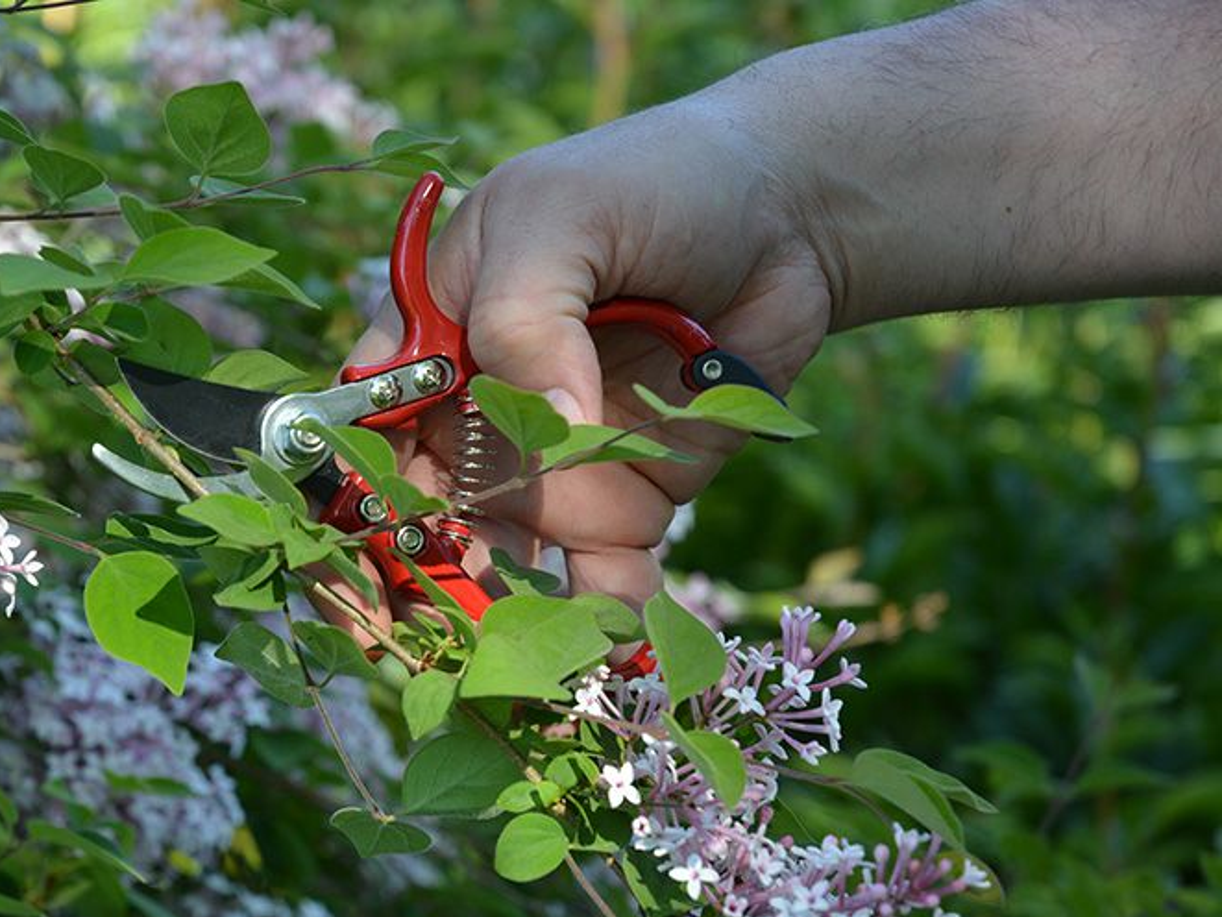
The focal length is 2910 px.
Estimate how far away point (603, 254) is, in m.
0.876
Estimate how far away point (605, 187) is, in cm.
87.4
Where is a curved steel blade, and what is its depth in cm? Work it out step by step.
Location: (198, 411)
Opposite edges: (119, 370), (257, 437)
Span in pixels = sqrt((257 - 119)**2 + (437 - 370)**2) = 153 px
Physical span ~ 4.4 cm
Depth = focal length * physical span / span in pixels = 2910 * 4.4 / 153 = 83.7 cm
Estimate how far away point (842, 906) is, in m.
0.750
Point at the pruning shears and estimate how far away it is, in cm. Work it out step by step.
Location: (383, 407)
Opposite edges: (117, 474), (738, 357)
Span in pixels = sqrt((738 - 117)**2 + (474 - 357)**2) = 632 px
Physical span ~ 18.8 cm
Depth = focal length * physical span / span in pixels = 2910 * 18.8 / 632 = 86.6 cm
